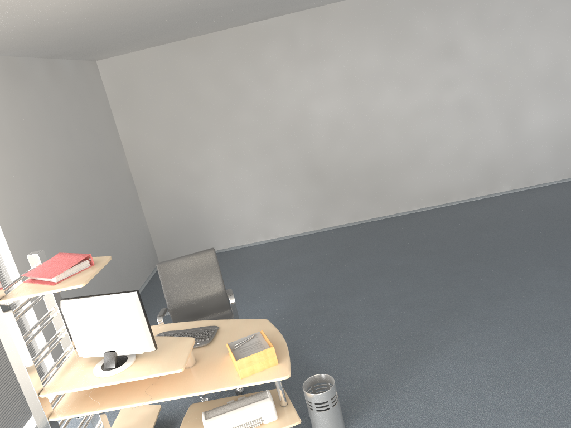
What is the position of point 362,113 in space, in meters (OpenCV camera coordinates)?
(1.05, -1.37, 6.74)

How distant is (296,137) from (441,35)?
2.31 m

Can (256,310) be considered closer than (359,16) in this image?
Yes

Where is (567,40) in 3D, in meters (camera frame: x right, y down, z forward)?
(3.66, -2.25, 6.41)

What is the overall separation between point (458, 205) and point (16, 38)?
563cm

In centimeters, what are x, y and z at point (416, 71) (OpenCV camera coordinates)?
(175, -189, 657)

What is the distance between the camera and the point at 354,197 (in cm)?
707

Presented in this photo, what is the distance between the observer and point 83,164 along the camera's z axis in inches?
223

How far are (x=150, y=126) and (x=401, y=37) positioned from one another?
141 inches

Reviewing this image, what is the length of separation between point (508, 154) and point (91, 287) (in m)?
5.63

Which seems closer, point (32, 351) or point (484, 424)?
point (484, 424)

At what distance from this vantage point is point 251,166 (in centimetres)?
699

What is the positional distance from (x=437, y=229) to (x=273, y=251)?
2.19 meters

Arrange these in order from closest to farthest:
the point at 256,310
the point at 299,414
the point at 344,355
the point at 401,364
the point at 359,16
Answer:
1. the point at 299,414
2. the point at 401,364
3. the point at 344,355
4. the point at 256,310
5. the point at 359,16

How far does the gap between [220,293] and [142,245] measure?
3247mm

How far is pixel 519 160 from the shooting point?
6.86 meters

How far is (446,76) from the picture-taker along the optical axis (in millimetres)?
6577

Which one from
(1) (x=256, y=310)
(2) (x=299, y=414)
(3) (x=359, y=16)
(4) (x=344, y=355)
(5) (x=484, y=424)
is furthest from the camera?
(3) (x=359, y=16)

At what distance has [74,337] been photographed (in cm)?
290

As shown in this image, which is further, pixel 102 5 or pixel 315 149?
pixel 315 149

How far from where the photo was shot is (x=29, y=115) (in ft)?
15.7

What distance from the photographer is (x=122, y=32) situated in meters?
4.78

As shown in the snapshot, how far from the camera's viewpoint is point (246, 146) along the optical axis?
691 centimetres
